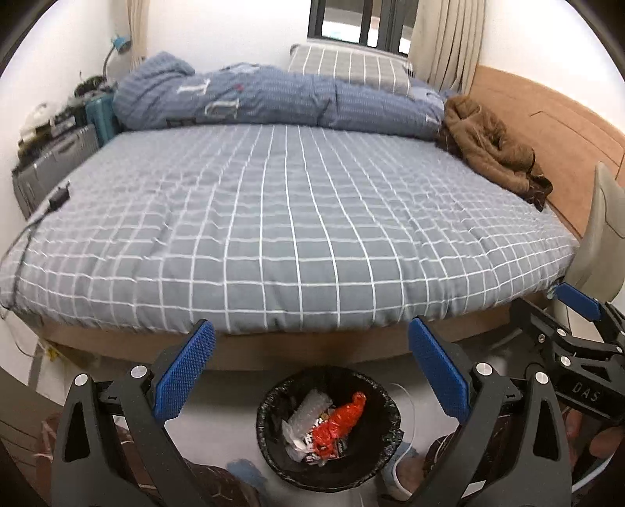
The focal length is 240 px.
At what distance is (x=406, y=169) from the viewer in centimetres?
64.3

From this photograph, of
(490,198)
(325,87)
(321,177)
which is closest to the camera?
(321,177)

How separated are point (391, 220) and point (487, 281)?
22.0cm

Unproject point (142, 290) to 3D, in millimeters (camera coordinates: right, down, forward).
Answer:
(-230, 47, 270)

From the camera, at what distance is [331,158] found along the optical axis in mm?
632

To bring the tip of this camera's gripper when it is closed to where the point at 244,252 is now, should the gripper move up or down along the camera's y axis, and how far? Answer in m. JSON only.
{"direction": "up", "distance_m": 0.039}

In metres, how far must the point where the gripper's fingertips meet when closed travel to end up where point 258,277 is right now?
0.18

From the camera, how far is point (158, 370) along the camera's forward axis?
0.221 ft

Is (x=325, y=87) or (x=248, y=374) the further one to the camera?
(x=325, y=87)

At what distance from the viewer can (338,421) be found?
17.97 inches

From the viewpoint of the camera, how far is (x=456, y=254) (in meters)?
0.37

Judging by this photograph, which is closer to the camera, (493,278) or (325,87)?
(493,278)

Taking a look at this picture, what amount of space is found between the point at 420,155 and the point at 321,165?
0.49 m

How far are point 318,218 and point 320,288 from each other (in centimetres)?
13.9

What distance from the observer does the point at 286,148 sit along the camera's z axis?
661mm

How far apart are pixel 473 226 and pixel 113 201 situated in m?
0.80

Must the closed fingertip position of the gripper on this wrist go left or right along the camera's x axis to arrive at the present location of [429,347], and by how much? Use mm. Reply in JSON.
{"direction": "right", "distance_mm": 50}

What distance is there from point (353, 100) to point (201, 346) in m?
1.03

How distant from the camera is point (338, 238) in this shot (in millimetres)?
356

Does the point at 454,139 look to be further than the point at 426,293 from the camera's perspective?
Yes

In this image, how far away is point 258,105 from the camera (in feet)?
2.63

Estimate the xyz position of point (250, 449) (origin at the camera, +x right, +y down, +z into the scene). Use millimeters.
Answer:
(-169, 547, 501)

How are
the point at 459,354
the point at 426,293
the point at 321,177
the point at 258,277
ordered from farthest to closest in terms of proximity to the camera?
the point at 321,177
the point at 426,293
the point at 258,277
the point at 459,354

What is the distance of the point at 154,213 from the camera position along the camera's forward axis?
1.197ft

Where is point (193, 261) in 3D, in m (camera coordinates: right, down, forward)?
(-0.158, 0.008, 0.298)

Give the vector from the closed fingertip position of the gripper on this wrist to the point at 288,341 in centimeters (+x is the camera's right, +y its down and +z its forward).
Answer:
(-3.4, 10.1, 23.4)

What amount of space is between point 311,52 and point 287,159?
89.0 cm
